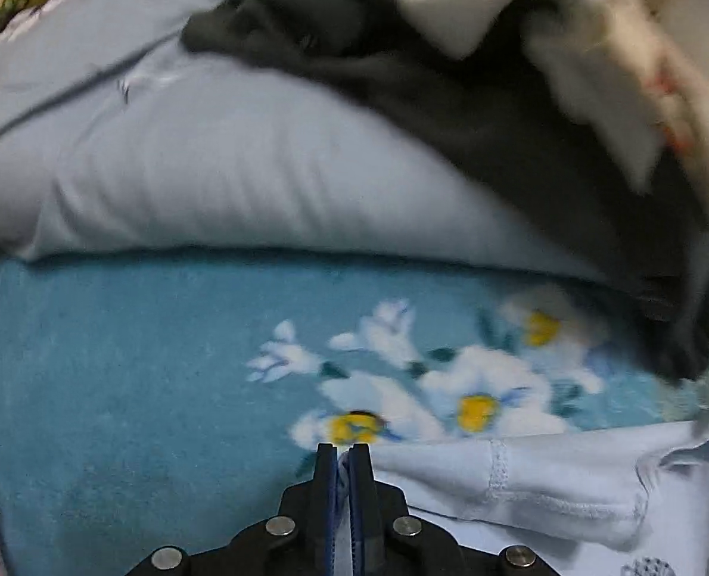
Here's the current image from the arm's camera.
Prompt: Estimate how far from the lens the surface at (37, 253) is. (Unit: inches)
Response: 5.7 in.

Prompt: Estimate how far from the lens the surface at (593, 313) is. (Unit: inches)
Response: 8.9 in.

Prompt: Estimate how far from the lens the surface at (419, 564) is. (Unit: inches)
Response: 2.2 in.

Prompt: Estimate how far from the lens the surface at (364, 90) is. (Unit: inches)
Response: 7.7 in.

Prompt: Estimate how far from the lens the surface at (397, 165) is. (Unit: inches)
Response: 7.1 in.

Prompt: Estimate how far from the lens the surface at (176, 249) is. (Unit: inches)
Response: 7.2 in.

